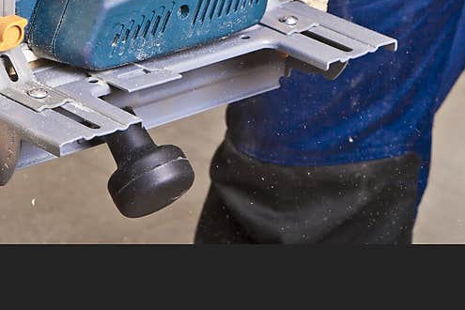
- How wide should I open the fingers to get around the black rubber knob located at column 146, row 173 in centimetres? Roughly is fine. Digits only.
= 4
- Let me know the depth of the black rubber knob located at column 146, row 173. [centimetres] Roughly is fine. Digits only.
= 81
